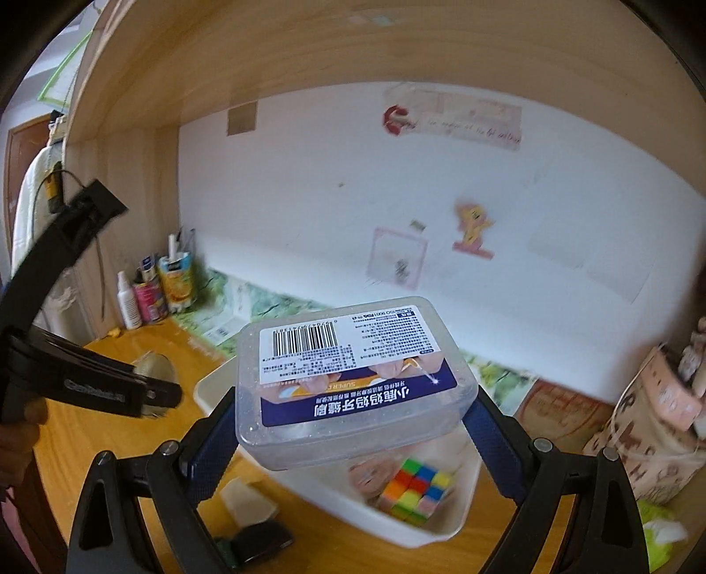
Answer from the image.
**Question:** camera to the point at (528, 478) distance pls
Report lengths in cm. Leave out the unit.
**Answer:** 6

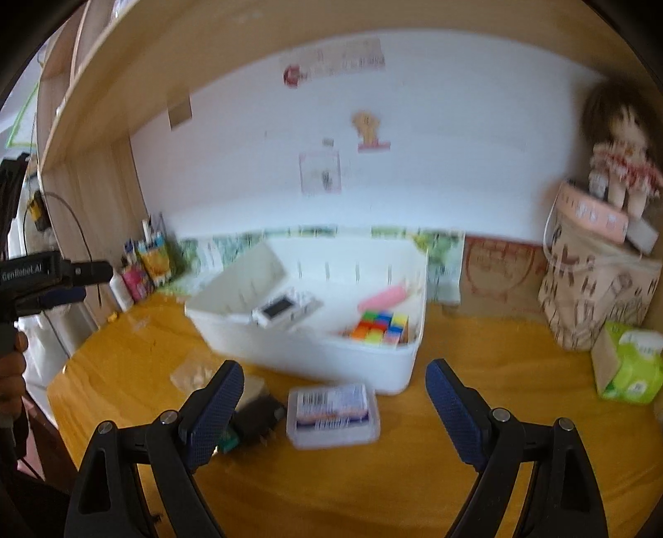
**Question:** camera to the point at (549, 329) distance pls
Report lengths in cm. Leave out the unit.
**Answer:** 29

